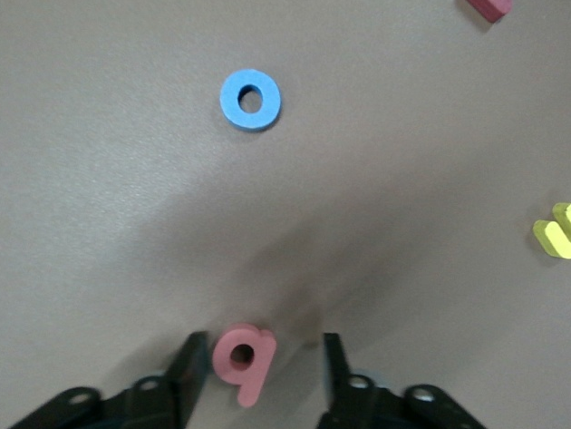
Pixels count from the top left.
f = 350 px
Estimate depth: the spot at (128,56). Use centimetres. Somewhere near 14.4 centimetres.
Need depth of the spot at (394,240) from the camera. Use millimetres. It's roughly 163 millimetres from the lens.
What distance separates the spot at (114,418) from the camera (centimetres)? That's 10.4 centimetres.
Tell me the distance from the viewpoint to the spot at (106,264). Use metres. Approximately 0.145 metres.
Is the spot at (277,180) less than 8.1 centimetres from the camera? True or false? False
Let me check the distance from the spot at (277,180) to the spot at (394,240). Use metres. I get 0.061 metres.
